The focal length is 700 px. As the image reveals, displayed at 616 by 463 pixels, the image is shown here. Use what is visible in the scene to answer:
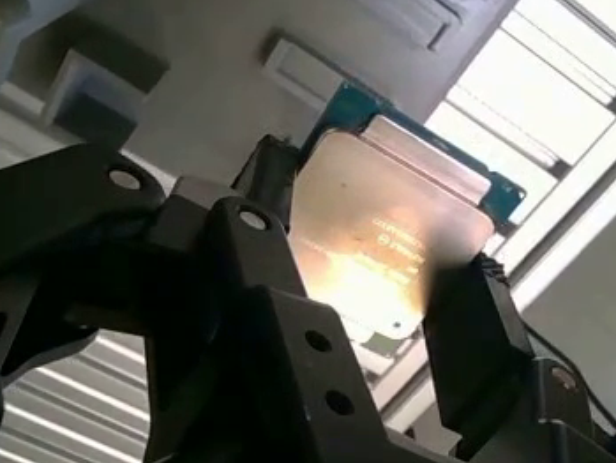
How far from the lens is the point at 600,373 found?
1.441m

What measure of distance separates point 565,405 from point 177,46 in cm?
24.4

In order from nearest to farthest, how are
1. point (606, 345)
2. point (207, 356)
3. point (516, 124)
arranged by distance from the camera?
point (207, 356)
point (516, 124)
point (606, 345)

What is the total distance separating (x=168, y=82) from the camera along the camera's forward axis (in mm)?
313

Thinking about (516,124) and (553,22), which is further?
(516,124)

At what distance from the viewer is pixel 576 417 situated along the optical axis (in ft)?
0.345

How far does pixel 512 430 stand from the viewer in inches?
4.13

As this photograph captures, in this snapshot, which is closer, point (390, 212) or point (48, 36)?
point (390, 212)

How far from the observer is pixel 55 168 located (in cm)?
10.2

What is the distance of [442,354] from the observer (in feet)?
0.468

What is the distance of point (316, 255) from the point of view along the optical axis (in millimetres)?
145

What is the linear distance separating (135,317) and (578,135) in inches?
10.72

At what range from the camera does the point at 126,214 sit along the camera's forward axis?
0.102 metres

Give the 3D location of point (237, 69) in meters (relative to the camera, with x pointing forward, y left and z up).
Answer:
(0.308, 0.030, 0.070)

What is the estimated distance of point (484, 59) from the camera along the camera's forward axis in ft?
1.008

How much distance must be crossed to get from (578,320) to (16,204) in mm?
1423

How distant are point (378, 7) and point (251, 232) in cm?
20.5

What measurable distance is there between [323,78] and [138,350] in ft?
0.641

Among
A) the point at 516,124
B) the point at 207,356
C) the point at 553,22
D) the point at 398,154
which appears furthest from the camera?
the point at 516,124

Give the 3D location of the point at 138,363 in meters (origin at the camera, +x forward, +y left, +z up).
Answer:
(0.404, 0.096, -0.075)

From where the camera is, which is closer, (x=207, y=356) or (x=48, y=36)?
(x=207, y=356)

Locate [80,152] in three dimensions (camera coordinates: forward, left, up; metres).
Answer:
(0.109, 0.034, 0.012)

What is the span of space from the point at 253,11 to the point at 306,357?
240mm
